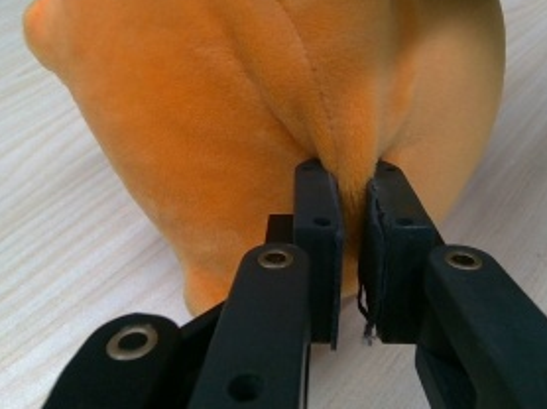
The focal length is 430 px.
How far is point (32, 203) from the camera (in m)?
0.18
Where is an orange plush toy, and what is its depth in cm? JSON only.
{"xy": [252, 54], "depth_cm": 9.1}
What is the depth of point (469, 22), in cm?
10.4
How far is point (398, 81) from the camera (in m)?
0.10
